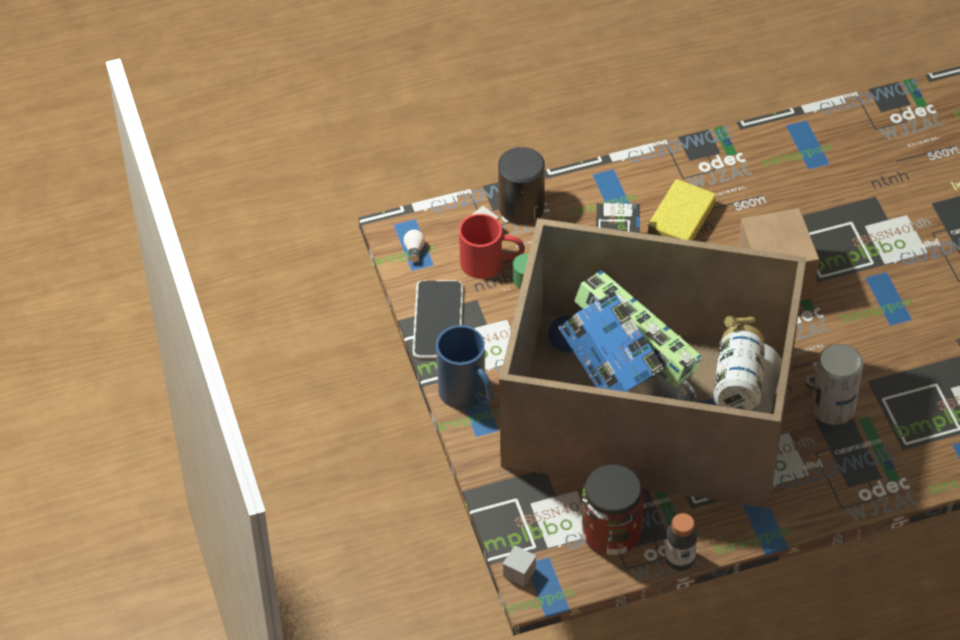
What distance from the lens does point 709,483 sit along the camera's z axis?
12.645 ft

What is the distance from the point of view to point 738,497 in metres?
3.87

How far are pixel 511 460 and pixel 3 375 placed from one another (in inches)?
53.84

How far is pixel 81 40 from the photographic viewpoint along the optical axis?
5423mm

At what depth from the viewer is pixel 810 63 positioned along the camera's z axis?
535.5 cm

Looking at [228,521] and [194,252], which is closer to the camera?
[228,521]

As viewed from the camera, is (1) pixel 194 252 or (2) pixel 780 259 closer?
(2) pixel 780 259

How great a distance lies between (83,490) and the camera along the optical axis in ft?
15.57

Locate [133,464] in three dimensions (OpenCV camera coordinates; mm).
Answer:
(-625, 261, 4780)

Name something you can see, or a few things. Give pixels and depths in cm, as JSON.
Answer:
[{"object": "box", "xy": [610, 345], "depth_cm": 378.5}]

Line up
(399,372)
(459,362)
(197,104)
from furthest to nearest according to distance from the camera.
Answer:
(197,104), (399,372), (459,362)

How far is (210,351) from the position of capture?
137.07 inches

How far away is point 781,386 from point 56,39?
7.313 feet

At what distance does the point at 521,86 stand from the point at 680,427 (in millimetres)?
1700

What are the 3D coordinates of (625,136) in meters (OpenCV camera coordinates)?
(0.288, -0.363, 5.242)

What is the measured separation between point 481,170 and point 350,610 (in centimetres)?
102.7

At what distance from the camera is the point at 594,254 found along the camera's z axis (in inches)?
155.69

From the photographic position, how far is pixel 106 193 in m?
5.17
